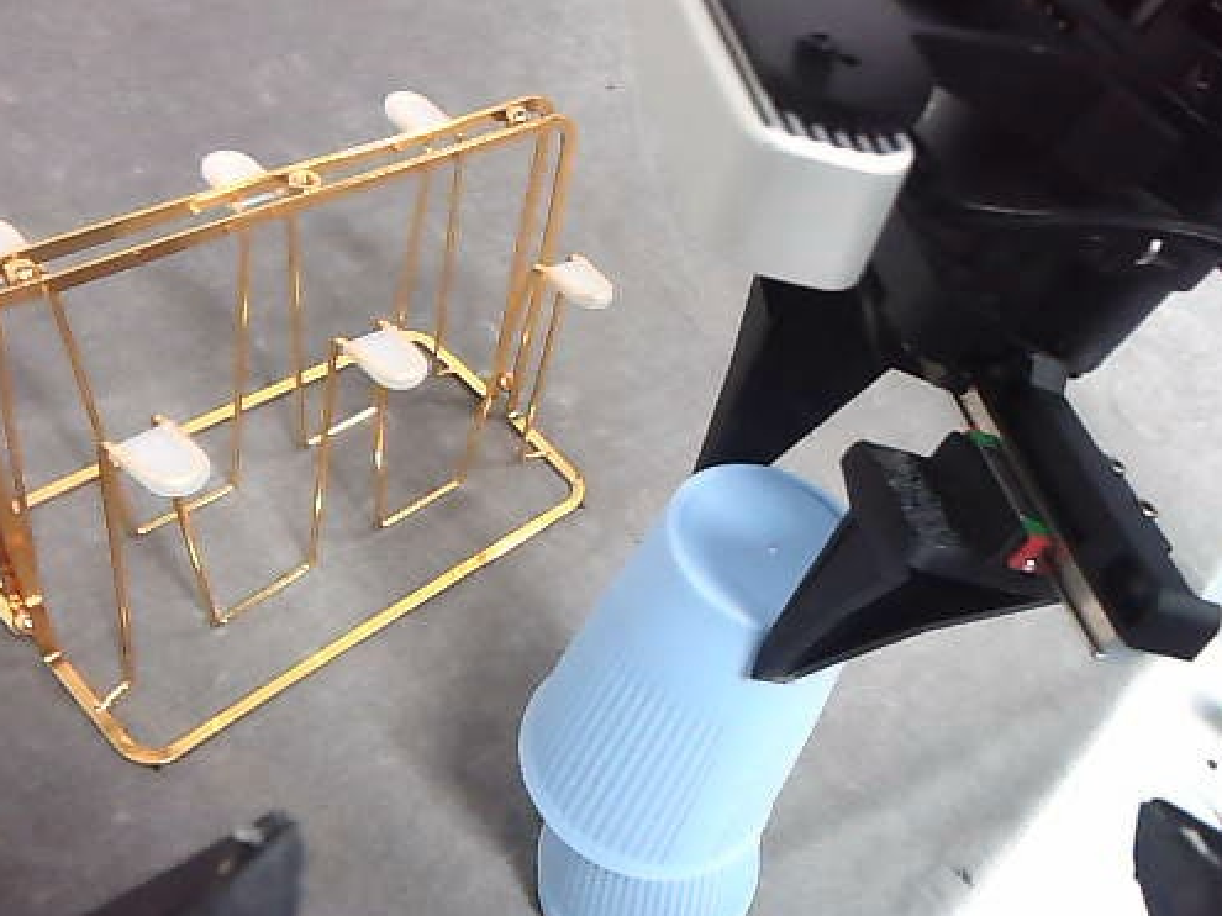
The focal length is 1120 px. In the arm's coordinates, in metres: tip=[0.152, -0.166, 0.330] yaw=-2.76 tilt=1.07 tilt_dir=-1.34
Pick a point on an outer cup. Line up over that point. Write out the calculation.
Outer cup: at (657, 751)
Spot straight below the gripper: below the image
Error right in the image ≈ 0.023 m
Error up in the image ≈ 0.103 m
Image right, in the arm's axes = (cos(yaw), sin(yaw)) = (cos(-2.76), sin(-2.76)) = (-0.928, -0.372)
Image up, in the arm's axes = (-sin(yaw), cos(yaw)) = (0.372, -0.928)
Move = error right * image right + error up * image up = 0.023 * (-0.928, -0.372) + 0.103 * (0.372, -0.928) = (0.017, -0.104) m
New position = tip + move = (0.152, -0.166) + (0.017, -0.104) = (0.169, -0.270) m
Distance to move = sqrt(0.017^2 + (-0.104)^2) = 0.105 m
Lined up before the move (within 0.02 m)? 0.105 >= 0.02, so no
